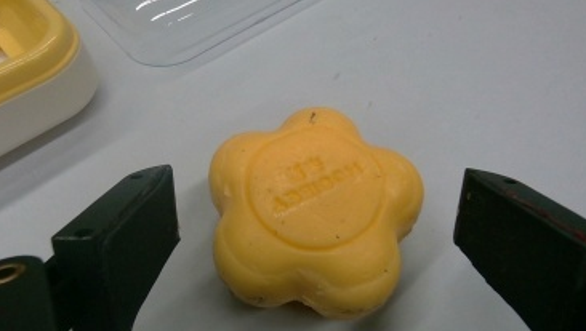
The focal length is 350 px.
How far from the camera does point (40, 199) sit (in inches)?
5.12

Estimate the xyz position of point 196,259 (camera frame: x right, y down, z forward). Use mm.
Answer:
(-40, 39, 141)

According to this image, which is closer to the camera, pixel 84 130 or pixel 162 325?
pixel 162 325

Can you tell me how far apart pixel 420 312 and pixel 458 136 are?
3.96 inches

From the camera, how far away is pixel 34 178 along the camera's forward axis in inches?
5.33

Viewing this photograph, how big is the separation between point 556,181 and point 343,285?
14.9 cm

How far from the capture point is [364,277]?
108 millimetres

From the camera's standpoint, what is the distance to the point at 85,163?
0.500ft

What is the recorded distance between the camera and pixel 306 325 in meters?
0.138

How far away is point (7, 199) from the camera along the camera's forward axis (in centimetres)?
12.4

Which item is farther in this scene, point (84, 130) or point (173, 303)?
point (84, 130)

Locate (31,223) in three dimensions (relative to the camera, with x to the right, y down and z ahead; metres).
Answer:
(-0.095, 0.021, 0.122)

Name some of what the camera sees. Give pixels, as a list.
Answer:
- yellow flower-shaped soap [316, 211]

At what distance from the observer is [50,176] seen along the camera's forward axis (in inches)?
5.47

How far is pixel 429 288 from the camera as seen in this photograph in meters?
0.155

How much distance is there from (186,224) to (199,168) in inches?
1.35

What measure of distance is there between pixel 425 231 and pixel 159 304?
122 mm
